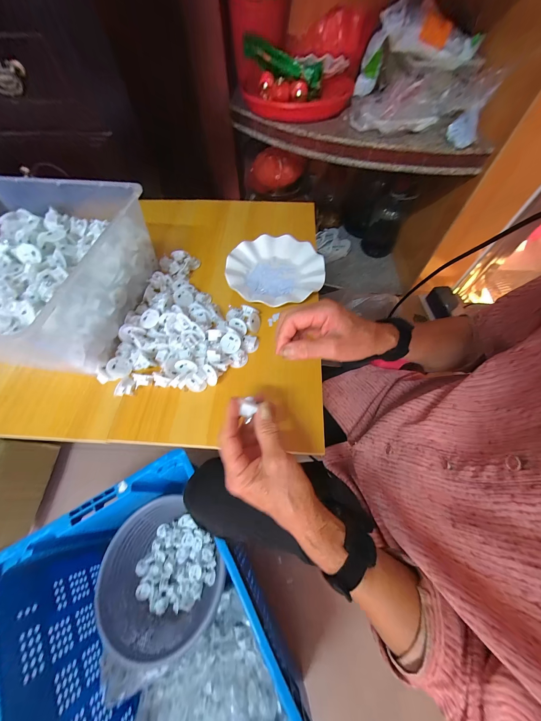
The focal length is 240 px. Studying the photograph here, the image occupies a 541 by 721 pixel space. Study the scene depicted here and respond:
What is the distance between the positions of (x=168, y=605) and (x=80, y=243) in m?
0.820

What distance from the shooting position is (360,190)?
1.119 meters

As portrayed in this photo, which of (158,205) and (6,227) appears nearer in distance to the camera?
(6,227)

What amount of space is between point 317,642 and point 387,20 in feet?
5.272

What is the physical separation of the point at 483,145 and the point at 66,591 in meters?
1.492

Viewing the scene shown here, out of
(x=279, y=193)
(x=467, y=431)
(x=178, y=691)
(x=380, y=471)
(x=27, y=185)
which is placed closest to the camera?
(x=467, y=431)

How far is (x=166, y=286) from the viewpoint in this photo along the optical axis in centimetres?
45.2

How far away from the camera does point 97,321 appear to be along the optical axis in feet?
1.159

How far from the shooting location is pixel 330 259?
3.890 feet

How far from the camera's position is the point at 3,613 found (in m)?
0.439

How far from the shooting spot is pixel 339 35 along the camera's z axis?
2.250ft

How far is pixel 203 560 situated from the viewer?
631mm

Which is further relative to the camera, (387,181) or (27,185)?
(387,181)

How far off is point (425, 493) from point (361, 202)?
1.313 metres

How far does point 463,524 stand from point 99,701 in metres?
0.814

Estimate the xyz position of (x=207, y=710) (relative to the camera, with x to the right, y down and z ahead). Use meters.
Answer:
(-0.119, 0.660, 0.461)

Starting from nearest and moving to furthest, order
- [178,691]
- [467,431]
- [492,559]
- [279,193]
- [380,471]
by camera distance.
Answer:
[492,559], [467,431], [380,471], [178,691], [279,193]

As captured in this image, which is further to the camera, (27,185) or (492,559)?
(27,185)

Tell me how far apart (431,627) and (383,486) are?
0.443 feet

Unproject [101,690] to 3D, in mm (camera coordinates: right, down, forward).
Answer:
(-357, 696, 516)

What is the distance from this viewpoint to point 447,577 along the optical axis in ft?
0.686

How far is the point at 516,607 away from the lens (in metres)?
0.178

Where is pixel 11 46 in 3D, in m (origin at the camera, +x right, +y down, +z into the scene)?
(-0.463, -0.561, 0.437)
